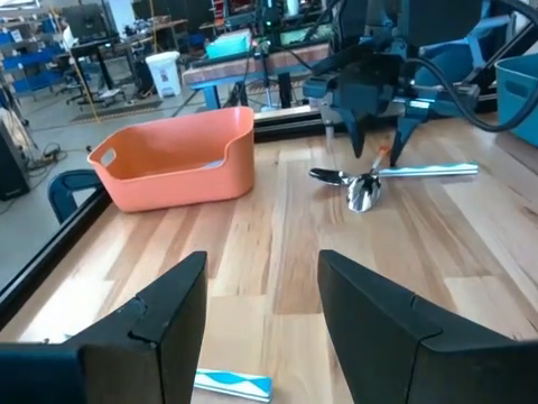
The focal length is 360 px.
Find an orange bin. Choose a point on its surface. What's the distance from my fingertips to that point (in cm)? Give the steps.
Where the fingertips would meet: at (267, 268), depth ~ 11.0 cm
Orange bin: at (175, 162), depth ~ 54.9 cm
Forward = object depth - fingertip depth = 54.9 - 11.0 = 43.9 cm
Right of the fingertips ~ -9.8 cm
Down from the fingertips ~ -8.4 cm
Distance = sqrt(forward**2 + right**2 + down**2) = sqrt(43.9**2 + (-9.8)**2 + (-8.4)**2) = 45.8 cm
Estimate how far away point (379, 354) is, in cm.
7.2
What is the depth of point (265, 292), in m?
0.293
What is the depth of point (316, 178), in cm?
42.2
